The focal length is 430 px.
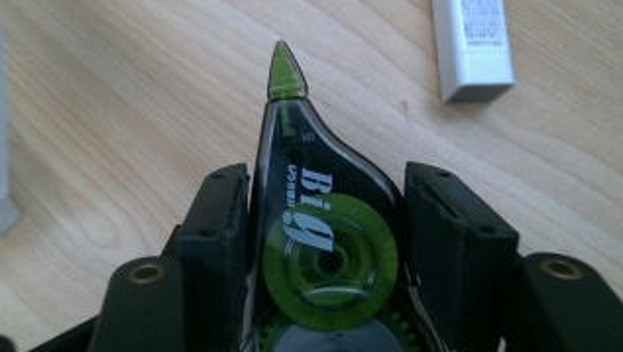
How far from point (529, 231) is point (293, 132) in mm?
107

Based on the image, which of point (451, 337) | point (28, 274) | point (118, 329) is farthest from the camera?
point (28, 274)

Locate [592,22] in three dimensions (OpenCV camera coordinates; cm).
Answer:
(11.2, -6.1, 17.4)

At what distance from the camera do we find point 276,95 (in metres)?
0.093

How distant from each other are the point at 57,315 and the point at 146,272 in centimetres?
9.8

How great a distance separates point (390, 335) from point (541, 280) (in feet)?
0.106

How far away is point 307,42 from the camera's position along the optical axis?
0.166 m

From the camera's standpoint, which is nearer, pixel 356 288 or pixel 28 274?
pixel 356 288

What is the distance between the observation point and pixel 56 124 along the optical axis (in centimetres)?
15.5

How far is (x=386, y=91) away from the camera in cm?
16.3

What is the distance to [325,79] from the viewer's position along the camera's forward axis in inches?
6.43

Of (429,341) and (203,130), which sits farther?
(203,130)

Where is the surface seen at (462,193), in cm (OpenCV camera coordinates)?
(3.0, 0.3, 8.5)

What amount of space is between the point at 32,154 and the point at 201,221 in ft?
0.374

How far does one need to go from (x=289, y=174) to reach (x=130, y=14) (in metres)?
0.120

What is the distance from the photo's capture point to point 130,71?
161 millimetres

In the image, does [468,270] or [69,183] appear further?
[69,183]

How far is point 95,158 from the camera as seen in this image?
0.500 ft

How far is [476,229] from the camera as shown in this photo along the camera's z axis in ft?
0.240

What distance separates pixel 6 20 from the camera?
6.44 inches

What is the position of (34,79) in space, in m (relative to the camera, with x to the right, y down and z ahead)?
(-0.107, -0.037, 0.158)

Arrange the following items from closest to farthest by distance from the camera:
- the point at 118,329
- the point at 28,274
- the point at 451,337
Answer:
1. the point at 118,329
2. the point at 451,337
3. the point at 28,274

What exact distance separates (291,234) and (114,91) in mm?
109
